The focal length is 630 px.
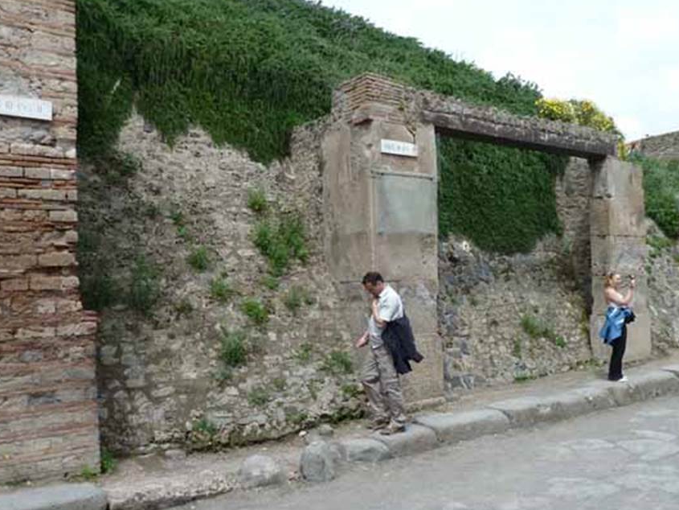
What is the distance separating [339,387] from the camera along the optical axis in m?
6.41

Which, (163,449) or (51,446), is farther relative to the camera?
(163,449)

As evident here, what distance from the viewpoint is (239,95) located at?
836 cm

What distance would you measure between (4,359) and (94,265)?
1.83m

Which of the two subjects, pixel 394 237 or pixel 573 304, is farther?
pixel 573 304

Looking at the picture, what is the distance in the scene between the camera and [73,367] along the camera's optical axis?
14.9 ft

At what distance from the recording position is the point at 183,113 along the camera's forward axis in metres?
7.75

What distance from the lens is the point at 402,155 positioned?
7.01 metres

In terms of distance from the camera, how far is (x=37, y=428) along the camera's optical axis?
172 inches

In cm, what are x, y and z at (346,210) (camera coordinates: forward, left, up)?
(715, -8, 50)

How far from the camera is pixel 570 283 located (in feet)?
33.5

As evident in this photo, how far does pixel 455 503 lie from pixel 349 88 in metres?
4.73

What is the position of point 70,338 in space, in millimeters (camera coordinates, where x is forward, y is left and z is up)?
(4568, 1952, -605)

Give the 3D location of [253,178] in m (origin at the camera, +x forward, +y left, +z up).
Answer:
(7.85, 1.07, 0.95)

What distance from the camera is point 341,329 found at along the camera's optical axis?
6.95 meters

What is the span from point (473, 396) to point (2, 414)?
16.7ft

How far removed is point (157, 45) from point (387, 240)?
3.82 meters

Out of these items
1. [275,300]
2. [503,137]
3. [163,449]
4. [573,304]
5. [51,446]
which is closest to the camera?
[51,446]

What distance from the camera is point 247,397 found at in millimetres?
5822

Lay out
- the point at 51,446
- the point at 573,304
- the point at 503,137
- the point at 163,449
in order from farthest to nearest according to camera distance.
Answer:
1. the point at 573,304
2. the point at 503,137
3. the point at 163,449
4. the point at 51,446

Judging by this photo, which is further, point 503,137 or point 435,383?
point 503,137

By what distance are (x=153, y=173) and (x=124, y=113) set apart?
2.67ft

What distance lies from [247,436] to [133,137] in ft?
12.2
